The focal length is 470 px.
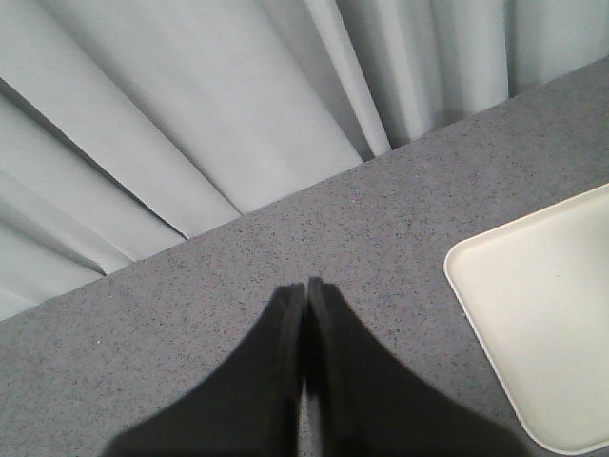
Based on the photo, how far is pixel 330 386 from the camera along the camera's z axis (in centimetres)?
7.6

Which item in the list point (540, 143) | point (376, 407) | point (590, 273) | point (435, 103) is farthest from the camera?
point (435, 103)

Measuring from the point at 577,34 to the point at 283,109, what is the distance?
1.249ft

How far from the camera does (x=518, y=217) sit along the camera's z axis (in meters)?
0.522

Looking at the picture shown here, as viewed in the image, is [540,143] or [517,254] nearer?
[517,254]

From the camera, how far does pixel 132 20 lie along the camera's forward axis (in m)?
0.462

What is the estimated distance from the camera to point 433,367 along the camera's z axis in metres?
0.462

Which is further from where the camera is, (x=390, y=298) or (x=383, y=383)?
(x=390, y=298)

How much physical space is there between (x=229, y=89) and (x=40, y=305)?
468mm

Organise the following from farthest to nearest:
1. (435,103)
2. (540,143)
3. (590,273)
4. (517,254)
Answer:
(435,103), (540,143), (517,254), (590,273)

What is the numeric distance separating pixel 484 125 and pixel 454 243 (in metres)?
0.186

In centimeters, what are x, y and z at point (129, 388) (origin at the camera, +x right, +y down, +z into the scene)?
(-21.3, 22.0, 57.1)

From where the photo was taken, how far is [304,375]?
4.16 inches

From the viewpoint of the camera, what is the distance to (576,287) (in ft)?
1.491

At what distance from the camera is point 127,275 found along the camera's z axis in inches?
27.17

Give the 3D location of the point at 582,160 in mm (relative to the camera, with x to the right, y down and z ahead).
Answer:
(316, -53, 535)

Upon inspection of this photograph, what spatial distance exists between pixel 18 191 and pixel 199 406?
0.598m

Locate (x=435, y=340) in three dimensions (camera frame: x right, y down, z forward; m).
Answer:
(0.133, 0.135, 0.477)

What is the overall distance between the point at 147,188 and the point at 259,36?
233mm

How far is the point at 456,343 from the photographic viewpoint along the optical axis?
0.468 metres

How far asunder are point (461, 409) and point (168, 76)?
1.672ft

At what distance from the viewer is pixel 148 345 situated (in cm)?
60.0

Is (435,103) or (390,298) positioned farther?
(435,103)
